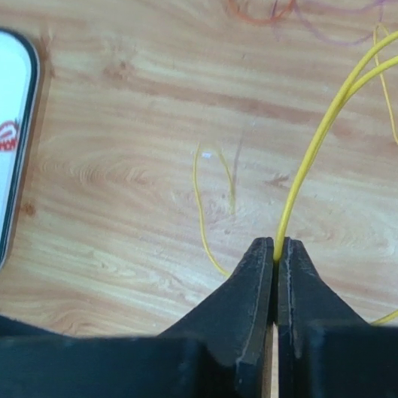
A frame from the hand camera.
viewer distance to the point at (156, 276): 488 mm
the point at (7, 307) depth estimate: 542 mm
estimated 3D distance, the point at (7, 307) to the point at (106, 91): 248 mm
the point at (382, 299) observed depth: 418 mm
